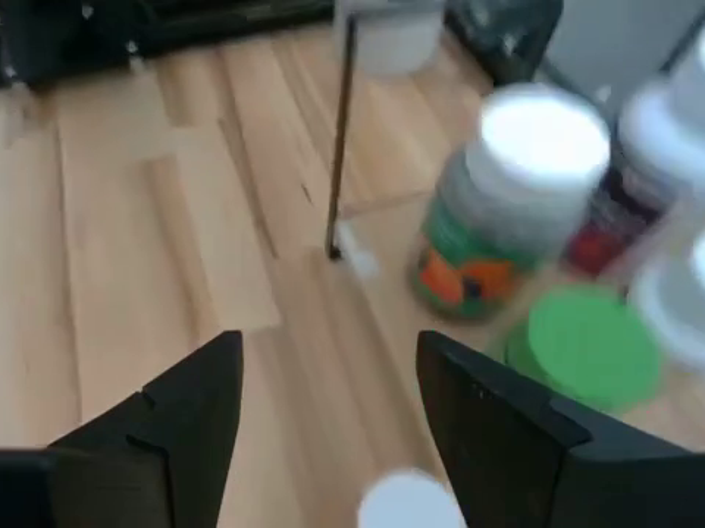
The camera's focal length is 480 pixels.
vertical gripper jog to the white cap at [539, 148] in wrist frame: 3.5 centimetres up
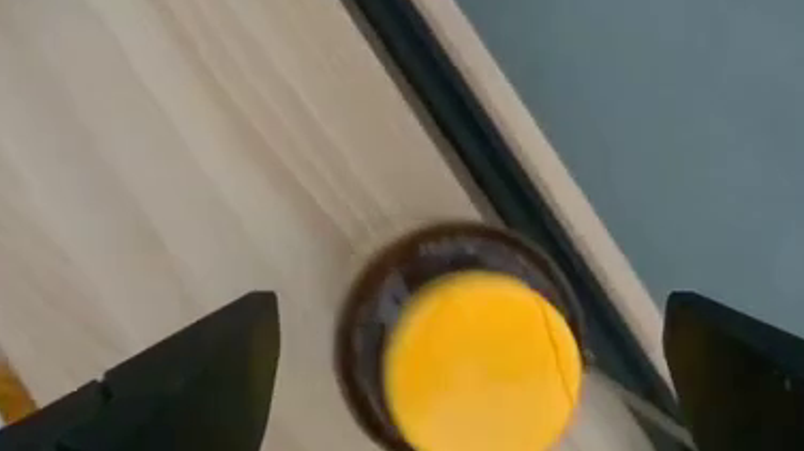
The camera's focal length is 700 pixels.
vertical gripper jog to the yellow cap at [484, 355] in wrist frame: 3.8 centimetres down
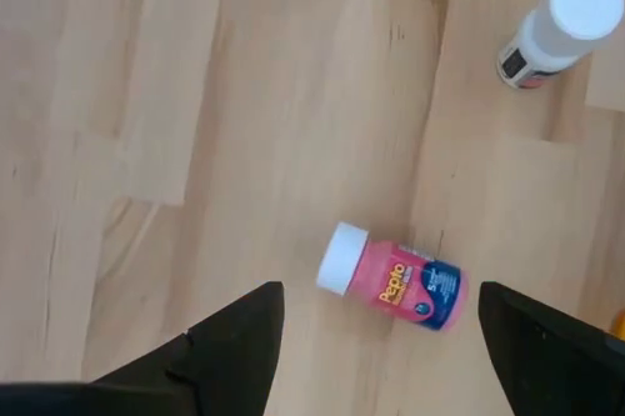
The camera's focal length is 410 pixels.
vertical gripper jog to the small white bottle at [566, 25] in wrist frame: 7.7 centimetres up
